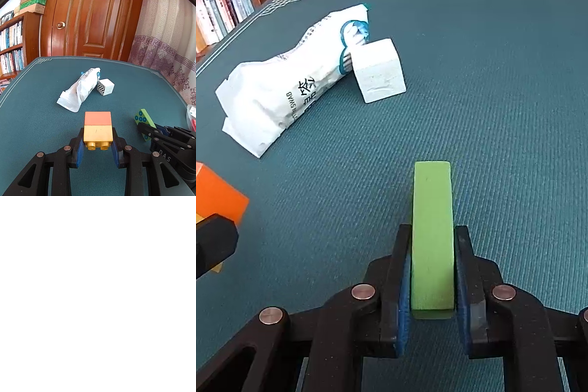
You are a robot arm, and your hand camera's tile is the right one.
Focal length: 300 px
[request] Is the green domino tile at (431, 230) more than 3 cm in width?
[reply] no
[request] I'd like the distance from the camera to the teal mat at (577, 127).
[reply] about 16.8 cm
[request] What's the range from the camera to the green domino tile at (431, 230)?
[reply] about 10.6 cm
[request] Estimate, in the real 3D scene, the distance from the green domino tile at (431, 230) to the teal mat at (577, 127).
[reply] about 11.7 cm
